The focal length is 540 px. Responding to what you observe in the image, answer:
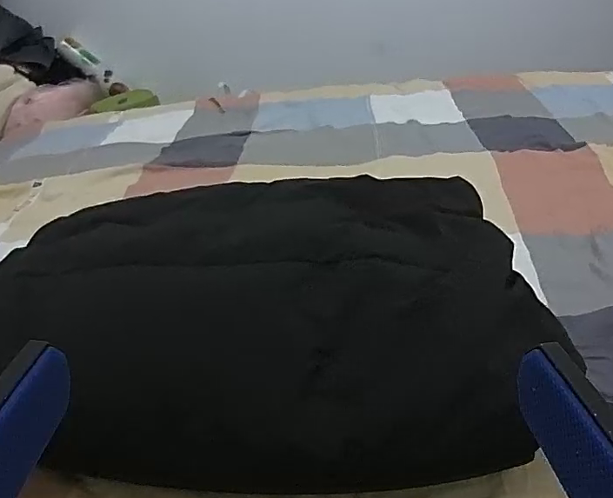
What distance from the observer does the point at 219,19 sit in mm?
2006

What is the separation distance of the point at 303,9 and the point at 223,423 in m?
1.941

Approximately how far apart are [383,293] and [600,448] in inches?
11.46

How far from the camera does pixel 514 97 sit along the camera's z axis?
1.034 m

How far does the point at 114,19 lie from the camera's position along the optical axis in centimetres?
201.8

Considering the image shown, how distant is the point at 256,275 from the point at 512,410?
0.204 meters

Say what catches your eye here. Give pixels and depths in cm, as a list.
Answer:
- jacket (243, 333): 36.3 cm

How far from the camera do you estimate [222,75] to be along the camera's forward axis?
2138 millimetres

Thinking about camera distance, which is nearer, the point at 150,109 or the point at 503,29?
the point at 150,109

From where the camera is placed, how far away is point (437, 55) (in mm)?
2022

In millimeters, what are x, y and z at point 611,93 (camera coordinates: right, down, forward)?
(665, -318, 986)

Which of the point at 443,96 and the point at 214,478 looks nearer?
the point at 214,478

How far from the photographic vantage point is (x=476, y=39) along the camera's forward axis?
77.56 inches

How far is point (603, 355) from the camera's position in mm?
458

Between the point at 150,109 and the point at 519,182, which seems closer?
the point at 519,182

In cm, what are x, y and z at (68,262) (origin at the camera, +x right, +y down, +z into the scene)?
(-20.7, 1.5, 43.5)

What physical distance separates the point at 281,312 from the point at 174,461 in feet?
0.438

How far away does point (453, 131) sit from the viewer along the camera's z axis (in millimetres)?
936
